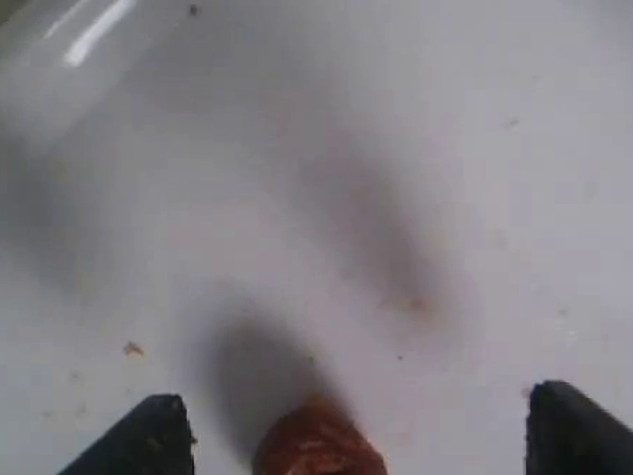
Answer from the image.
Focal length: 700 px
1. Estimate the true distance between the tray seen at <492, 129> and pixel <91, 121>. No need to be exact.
Approx. 81mm
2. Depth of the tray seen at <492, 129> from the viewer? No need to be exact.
Approx. 139mm
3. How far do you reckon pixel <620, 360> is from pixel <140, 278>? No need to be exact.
Approx. 100mm
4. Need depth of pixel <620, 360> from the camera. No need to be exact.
Approx. 140mm
